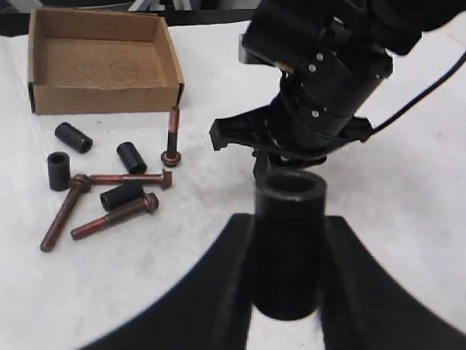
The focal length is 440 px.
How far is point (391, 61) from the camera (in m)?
0.331
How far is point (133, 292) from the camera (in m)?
0.343
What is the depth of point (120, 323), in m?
0.323
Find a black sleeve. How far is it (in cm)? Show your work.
Position in the image: (289, 193)
Opposite edges: (280, 320), (294, 169)
Size in the image = sqrt((294 - 280)^2 + (320 - 169)^2) = 152 px
True size ≈ 3.8 cm
Depth = focal length * true size / size in the image = 440 * 3.8 / 152 = 11.0 cm
